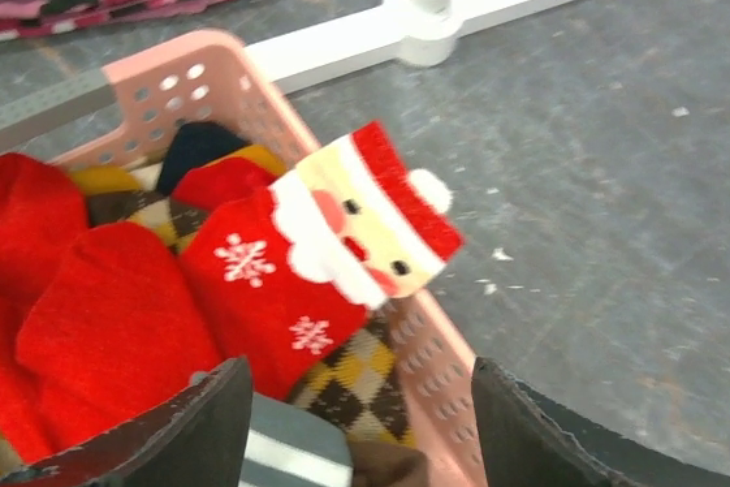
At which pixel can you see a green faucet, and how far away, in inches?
I can't answer that: there isn't a green faucet in the photo.

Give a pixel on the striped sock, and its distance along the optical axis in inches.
(293, 479), 8 in

